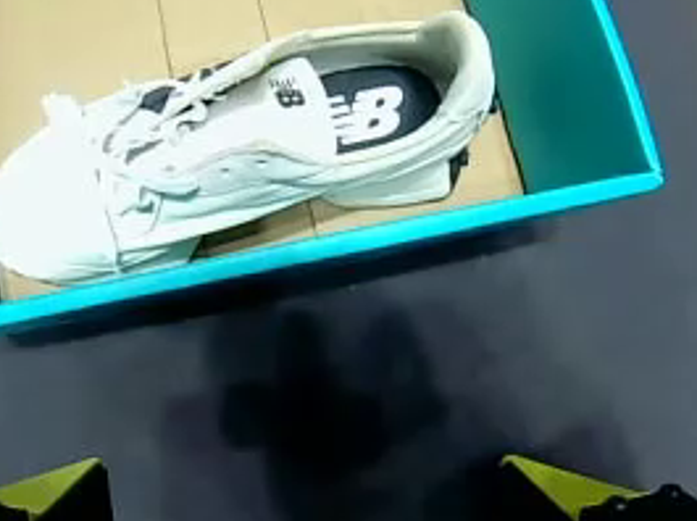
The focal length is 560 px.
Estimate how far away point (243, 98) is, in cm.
25.8
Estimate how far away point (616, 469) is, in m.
0.342
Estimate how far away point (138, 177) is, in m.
0.238
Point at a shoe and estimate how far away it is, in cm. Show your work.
Pixel: (214, 151)
Endpoints: (218, 65), (255, 219)
Apparent span = √((255 - 218)² + (219 - 65)²) = 158 px
Actual span ≈ 7.5 cm
Depth = focal length · actual span / apparent span = 560 · 7.5 / 158 = 26.6 cm
